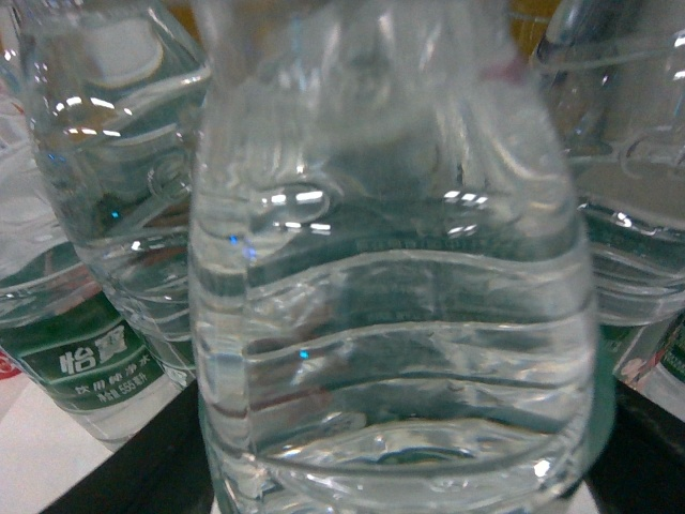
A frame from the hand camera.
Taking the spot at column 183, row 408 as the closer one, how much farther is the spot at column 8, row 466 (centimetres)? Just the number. 15.4
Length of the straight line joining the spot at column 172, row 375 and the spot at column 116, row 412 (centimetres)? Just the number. 5.5
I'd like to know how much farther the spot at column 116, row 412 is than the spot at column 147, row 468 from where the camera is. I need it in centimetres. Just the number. 11.6
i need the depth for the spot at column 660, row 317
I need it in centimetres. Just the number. 11.1
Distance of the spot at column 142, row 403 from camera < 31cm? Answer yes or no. Yes.
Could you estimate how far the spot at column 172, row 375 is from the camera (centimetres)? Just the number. 14.9
